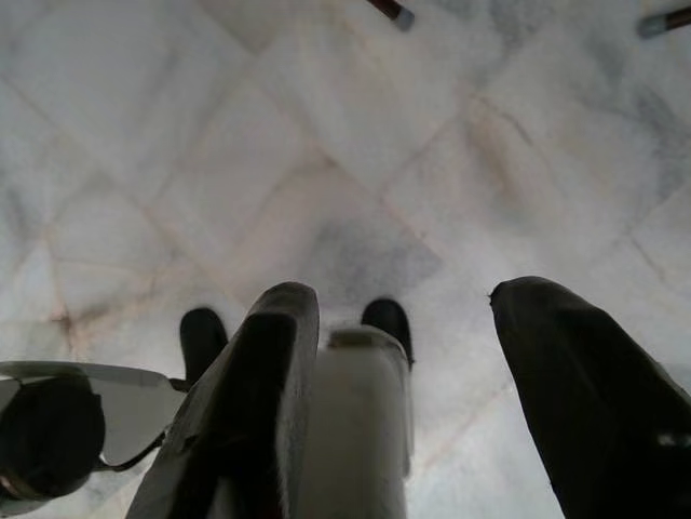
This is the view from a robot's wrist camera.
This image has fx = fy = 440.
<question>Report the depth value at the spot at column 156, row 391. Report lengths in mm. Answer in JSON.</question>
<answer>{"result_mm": 402}</answer>
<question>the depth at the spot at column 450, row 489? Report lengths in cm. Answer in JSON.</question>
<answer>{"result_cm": 61.3}</answer>
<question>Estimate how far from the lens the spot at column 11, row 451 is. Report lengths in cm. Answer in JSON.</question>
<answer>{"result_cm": 27.5}</answer>
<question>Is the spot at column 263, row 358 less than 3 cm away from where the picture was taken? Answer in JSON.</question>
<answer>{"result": false}</answer>
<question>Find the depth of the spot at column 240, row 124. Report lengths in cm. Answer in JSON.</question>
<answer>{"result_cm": 64.4}</answer>
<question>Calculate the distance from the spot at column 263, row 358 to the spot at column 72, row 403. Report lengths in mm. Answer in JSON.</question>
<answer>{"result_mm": 333}</answer>
